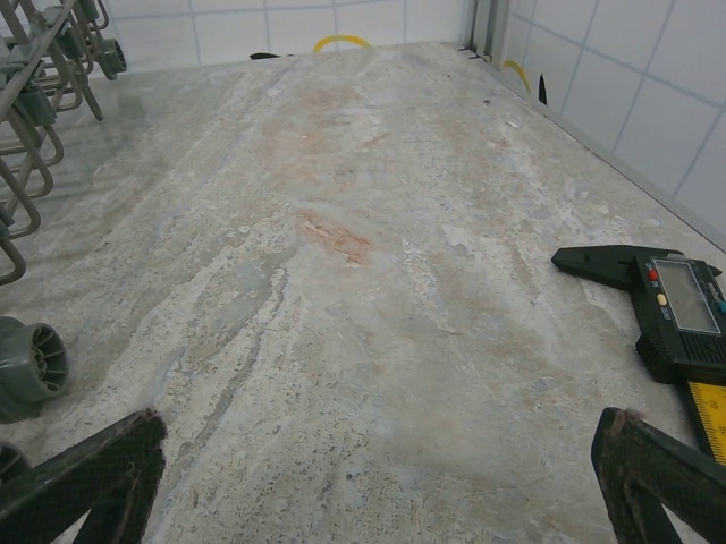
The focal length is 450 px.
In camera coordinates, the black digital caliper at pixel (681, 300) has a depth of 0.174 metres.
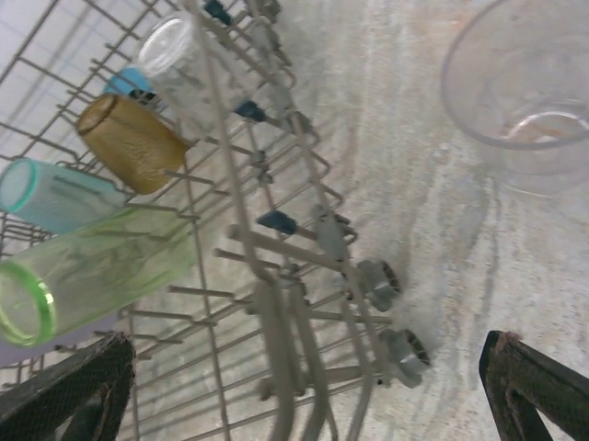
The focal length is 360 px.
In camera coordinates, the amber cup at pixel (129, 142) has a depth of 0.316 metres.
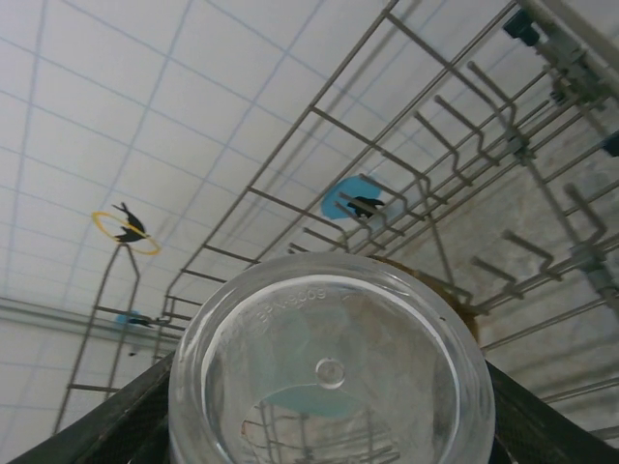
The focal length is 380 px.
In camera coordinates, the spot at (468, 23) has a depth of 0.304 metres.
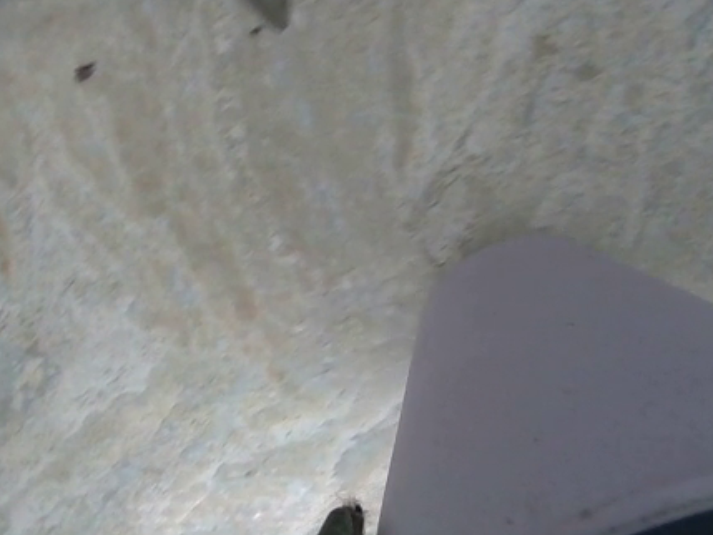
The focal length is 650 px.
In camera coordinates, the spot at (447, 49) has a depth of 0.182 metres.
